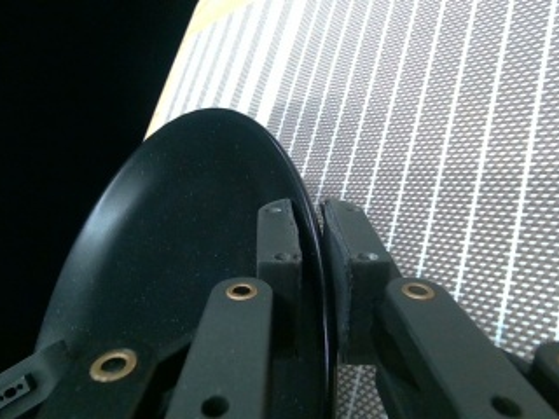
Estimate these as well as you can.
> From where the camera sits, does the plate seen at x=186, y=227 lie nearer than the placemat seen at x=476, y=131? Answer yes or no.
no
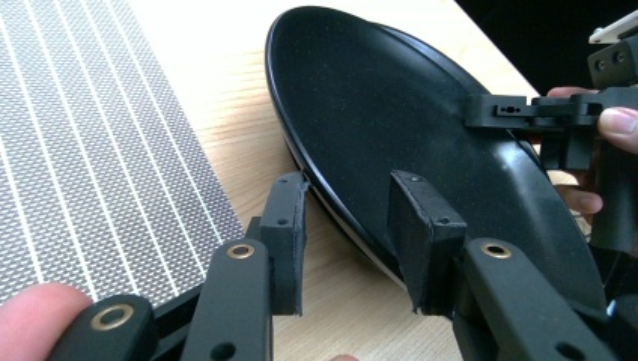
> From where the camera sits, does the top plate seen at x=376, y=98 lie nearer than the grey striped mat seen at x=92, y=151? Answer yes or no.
no
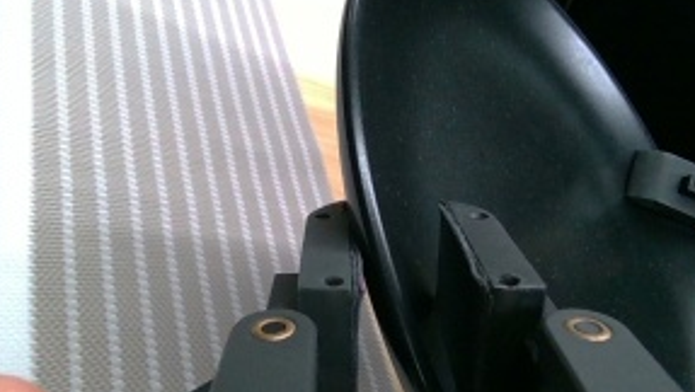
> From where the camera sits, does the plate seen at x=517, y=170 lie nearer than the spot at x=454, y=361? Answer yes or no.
no
